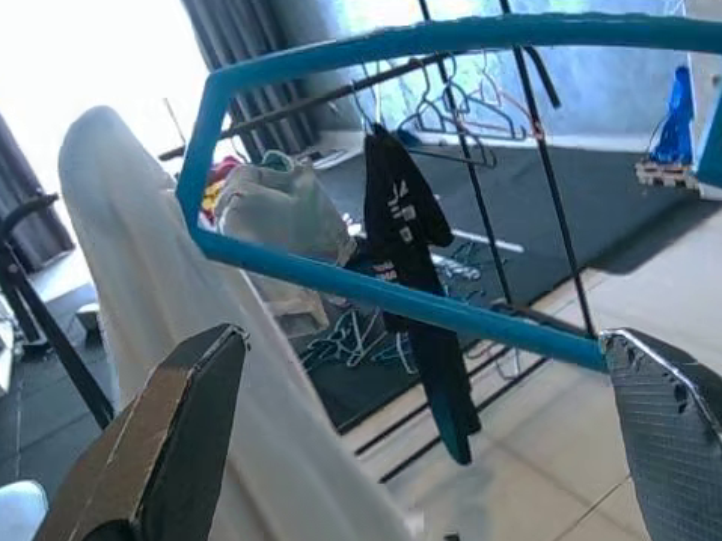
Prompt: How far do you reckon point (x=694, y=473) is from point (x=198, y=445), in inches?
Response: About 2.5 inches

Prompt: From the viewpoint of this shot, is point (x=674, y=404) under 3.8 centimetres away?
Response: Nope

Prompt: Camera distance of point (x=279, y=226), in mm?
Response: About 1019 millimetres

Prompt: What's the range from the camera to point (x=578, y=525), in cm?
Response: About 112.5 centimetres

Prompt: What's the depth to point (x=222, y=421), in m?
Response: About 0.093 metres

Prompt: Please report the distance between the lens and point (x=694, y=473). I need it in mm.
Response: About 77 millimetres

